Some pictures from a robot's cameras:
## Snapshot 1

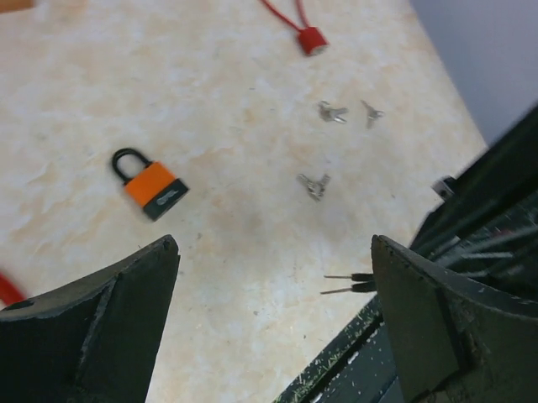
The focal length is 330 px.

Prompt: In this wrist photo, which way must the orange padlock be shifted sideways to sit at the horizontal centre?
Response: Right

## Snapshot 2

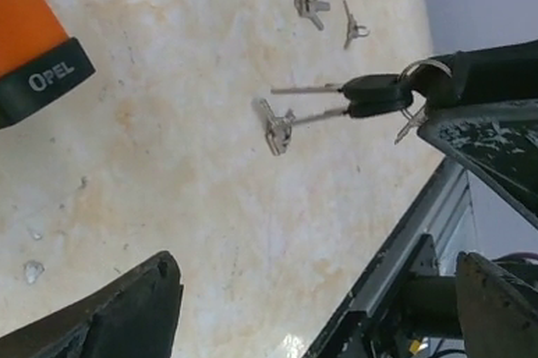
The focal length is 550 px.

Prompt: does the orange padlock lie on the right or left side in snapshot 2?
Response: Left

